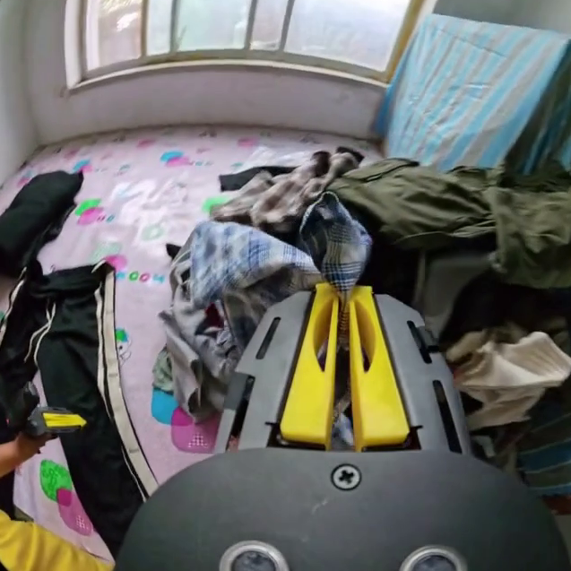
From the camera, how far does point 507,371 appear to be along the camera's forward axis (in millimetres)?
273

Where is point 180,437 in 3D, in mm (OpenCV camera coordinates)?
(-289, 386, 567)

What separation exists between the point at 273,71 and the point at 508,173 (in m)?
1.728

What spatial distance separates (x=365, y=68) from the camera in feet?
4.791

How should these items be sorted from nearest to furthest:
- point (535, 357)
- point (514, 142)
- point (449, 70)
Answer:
point (535, 357)
point (514, 142)
point (449, 70)

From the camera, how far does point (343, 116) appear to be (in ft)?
5.492

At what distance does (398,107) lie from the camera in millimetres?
1317

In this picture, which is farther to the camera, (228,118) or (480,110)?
(228,118)

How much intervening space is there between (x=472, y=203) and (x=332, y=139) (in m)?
1.645

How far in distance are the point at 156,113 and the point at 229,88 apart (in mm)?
654

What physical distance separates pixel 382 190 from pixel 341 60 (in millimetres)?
1872

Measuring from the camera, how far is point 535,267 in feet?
1.077

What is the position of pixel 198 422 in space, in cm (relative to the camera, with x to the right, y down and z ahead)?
(-24.1, 35.2, 59.5)

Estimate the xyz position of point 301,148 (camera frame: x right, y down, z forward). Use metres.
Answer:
(0.079, -0.943, 1.589)

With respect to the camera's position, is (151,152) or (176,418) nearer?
(176,418)

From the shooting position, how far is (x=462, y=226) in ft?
1.283

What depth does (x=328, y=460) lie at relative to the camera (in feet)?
0.153

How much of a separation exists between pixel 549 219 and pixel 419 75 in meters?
1.333

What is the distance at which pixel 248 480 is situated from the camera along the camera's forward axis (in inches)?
1.79

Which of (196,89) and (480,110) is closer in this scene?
(480,110)

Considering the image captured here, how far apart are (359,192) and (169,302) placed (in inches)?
26.68

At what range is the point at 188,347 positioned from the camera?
24.71 inches

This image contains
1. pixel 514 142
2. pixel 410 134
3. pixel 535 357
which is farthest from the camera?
pixel 410 134
